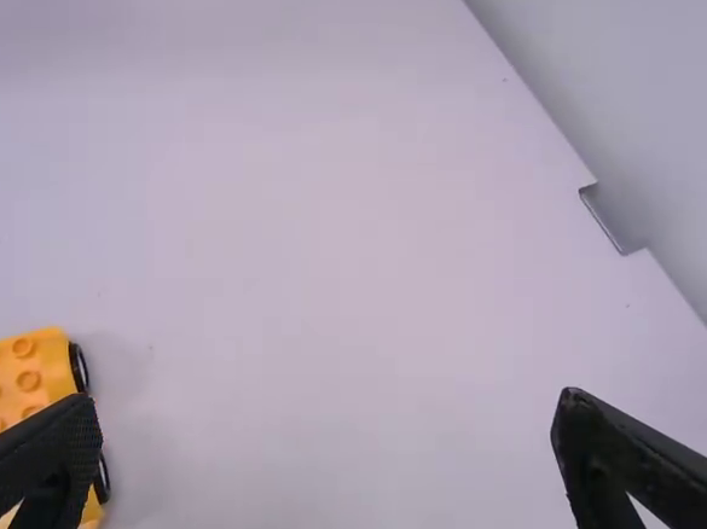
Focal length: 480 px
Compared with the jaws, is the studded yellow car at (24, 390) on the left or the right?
Left
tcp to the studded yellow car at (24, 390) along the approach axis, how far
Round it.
0.09 meters
